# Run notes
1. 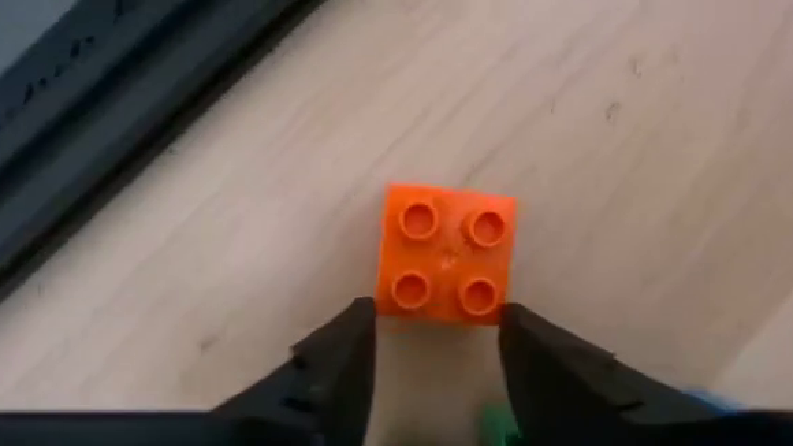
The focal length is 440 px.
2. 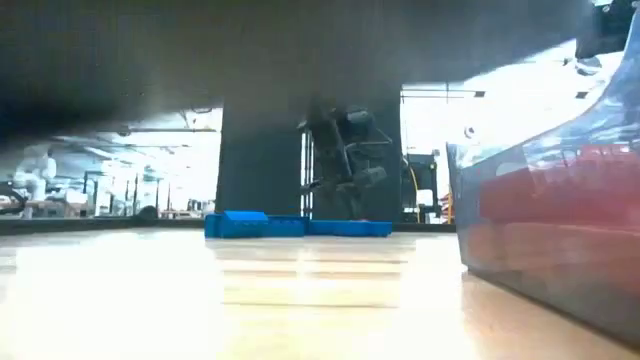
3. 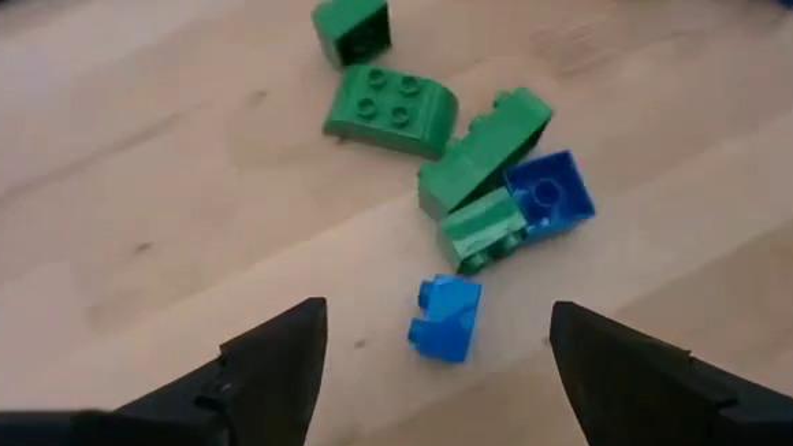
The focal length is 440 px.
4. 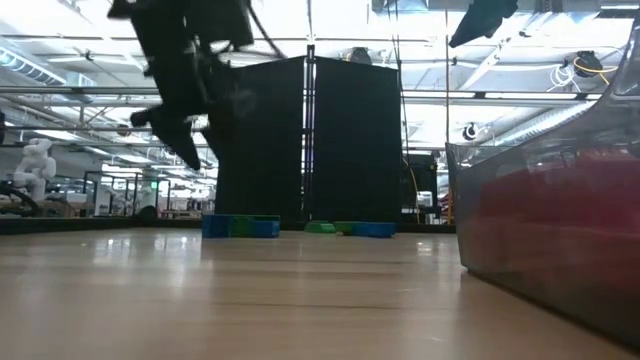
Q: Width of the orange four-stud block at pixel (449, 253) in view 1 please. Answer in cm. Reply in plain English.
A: Best guess: 3.1 centimetres.
